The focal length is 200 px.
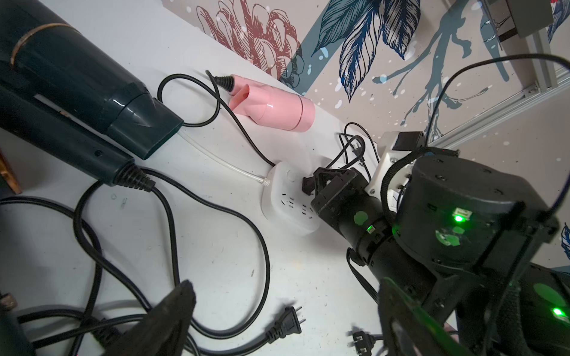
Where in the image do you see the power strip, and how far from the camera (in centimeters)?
[284,201], 29.6 centimeters

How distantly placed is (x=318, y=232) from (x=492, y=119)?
0.747m

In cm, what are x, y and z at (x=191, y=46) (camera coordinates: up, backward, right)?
(22.6, -36.6, -17.1)

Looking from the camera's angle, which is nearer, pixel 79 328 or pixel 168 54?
pixel 79 328

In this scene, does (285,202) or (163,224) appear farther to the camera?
(285,202)

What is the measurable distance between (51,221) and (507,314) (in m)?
0.348

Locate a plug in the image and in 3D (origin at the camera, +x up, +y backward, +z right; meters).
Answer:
(306,185), at (-0.011, -0.329, 0.034)

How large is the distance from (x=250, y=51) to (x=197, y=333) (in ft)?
1.647

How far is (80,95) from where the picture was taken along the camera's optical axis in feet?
0.592

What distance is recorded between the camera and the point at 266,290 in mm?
251

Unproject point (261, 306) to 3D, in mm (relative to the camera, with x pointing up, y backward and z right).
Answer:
(-139, -236, -27)

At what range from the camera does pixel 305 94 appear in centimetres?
57.9

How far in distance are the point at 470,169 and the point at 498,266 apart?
0.059m

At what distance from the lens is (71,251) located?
16.9 cm

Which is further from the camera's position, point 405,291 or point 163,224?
point 163,224

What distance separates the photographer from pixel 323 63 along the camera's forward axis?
51.6 centimetres

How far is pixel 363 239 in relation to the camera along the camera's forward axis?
203 millimetres

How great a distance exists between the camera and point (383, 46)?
496 mm

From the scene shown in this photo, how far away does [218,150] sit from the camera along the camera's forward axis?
302 millimetres
